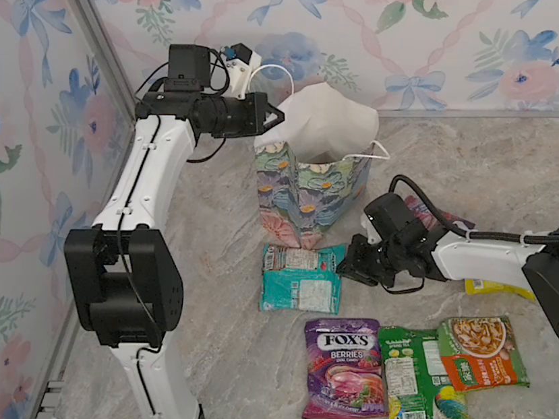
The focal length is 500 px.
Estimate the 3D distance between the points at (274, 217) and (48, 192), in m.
0.411
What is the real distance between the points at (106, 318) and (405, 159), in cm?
75.5
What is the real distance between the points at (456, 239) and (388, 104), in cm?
62.3
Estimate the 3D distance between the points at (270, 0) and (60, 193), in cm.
55.8
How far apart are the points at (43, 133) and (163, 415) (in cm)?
57.6
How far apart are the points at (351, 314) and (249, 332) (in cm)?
18.5
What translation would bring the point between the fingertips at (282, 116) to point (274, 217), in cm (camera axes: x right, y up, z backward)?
-2.8, -18.8, -9.9
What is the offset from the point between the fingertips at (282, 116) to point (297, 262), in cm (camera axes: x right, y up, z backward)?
2.2, -26.8, -5.8
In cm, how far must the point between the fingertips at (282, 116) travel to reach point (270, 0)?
29.8
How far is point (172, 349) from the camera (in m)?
0.561
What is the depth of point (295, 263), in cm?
94.0
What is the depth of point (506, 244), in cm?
61.7
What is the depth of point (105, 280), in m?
0.535
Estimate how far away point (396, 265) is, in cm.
81.7
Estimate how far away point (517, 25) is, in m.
1.077
